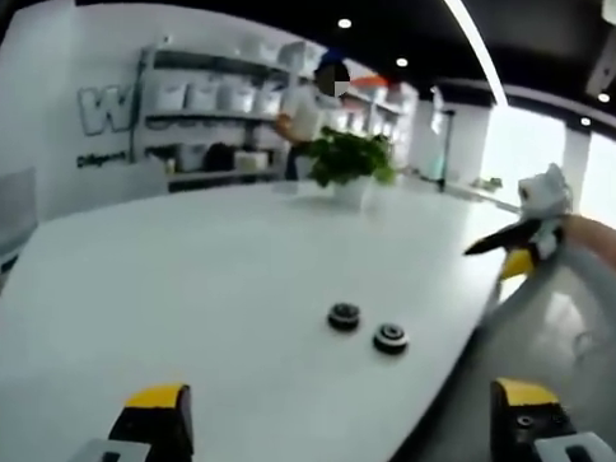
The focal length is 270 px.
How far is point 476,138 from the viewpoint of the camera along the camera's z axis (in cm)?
443.0

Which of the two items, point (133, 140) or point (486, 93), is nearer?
point (133, 140)

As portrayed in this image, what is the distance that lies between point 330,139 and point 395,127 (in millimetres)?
3949

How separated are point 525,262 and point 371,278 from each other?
27.8cm

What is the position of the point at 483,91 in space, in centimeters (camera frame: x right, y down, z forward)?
(342.7, -300.5, 414.9)

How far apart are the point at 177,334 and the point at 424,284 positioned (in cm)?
41.5

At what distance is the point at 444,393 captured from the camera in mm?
238

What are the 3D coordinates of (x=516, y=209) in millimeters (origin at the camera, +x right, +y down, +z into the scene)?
(2515, -341, 2597)

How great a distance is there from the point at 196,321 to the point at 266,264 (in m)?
0.200

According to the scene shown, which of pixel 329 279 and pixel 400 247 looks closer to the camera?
pixel 329 279

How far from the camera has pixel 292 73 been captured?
8.012ft

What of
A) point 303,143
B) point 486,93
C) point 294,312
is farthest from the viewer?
point 486,93

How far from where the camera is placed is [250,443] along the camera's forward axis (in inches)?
6.59

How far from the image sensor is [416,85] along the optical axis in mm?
4628

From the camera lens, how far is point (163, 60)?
1.810 metres

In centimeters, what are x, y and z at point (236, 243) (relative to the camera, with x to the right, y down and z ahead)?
(-15.9, 2.6, 58.3)

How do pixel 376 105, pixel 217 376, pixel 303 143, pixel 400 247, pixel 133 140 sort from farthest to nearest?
pixel 376 105
pixel 133 140
pixel 303 143
pixel 400 247
pixel 217 376

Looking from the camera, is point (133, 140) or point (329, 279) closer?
point (329, 279)

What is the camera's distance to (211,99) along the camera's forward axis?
6.698 ft

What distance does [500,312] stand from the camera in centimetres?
31.8

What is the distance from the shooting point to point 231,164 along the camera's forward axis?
7.854 feet

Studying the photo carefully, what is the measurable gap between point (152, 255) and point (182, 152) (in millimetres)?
2017

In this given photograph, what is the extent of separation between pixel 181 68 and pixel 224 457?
114.88 inches
